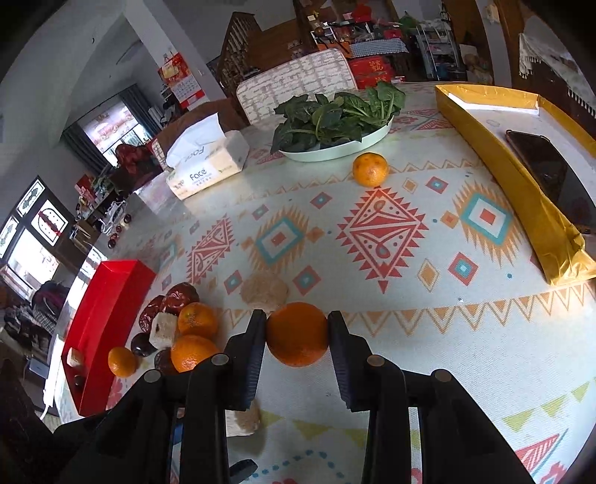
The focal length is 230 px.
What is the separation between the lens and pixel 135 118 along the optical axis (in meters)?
4.416

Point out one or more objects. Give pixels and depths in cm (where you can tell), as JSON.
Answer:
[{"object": "red box", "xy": [108, 320]}, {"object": "dark phone", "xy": [551, 175]}, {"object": "orange", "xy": [297, 333], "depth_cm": 10.4}, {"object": "long yellow box", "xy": [495, 149]}, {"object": "tissue pack", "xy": [208, 164], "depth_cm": 32.6}]

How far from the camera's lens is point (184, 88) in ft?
5.996

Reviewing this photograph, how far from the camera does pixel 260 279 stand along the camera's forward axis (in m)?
0.163

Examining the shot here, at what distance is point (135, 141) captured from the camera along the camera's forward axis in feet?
14.957

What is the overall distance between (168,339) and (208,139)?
1.046 feet

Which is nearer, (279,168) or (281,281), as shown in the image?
(281,281)

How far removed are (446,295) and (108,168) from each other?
15.773ft

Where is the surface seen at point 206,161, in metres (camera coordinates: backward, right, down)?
(-0.323, -0.139, -0.153)

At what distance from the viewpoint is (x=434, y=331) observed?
110mm

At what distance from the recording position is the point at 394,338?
0.119 meters

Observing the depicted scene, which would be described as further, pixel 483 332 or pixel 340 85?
pixel 340 85

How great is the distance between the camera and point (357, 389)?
67mm

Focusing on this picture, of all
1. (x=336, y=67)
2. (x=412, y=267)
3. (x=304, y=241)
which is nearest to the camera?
(x=412, y=267)

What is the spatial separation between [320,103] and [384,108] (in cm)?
8.8

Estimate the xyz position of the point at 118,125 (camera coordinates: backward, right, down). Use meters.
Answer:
(-4.019, -4.757, -3.552)

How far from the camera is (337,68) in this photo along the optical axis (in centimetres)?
56.1

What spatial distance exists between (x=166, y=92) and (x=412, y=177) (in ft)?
24.249
